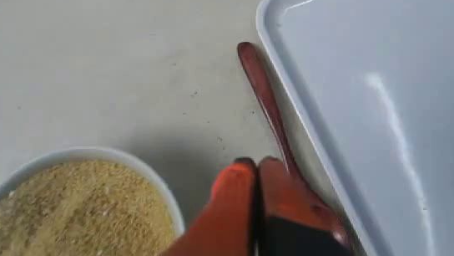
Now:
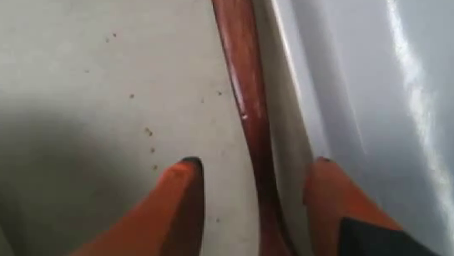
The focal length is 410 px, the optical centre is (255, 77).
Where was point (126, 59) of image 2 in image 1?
[203, 103]
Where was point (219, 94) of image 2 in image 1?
[253, 112]
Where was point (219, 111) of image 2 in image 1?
[254, 121]
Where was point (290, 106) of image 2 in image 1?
[290, 112]
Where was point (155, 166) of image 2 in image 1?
[226, 156]
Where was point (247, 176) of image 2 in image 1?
[275, 152]
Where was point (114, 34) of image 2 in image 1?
[195, 92]
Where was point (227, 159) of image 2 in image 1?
[263, 145]
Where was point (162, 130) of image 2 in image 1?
[227, 136]
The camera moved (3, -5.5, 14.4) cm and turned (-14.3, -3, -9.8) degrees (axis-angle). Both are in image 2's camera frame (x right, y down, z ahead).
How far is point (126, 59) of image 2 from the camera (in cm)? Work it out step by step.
Same point in image 1: (203, 103)
Lens distortion: small
With the camera's turn undone = (203, 103) rotated by (14.3, 3, 9.8) degrees = (229, -7)
Shift in x = 229 - 126 = 103 px
Pixels from centre = 229 - 255 = -26 px
Depth = (focal length · move right - pixels from centre · move ahead) / shift = (410 · 3 - (-26) · 14.4) / 103 = (1230 - (-374.4)) / 103 = 1604.4 / 103 = 15.6 cm
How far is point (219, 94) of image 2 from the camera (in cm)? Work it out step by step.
Same point in image 1: (253, 112)
Lens distortion: small
With the camera's turn undone = (253, 112) rotated by (14.3, 3, 9.8) degrees = (277, 10)
Shift in y = 10 - 94 = -84 px
Pixels from centre = 10 - 77 = -67 px
Depth = (focal length · move down - pixels from centre · move ahead) / shift = (410 · (-5.5) - (-67) · 14.4) / (-84) = (-2255 - (-964.8)) / (-84) = -1290.2 / (-84) = 15.4 cm
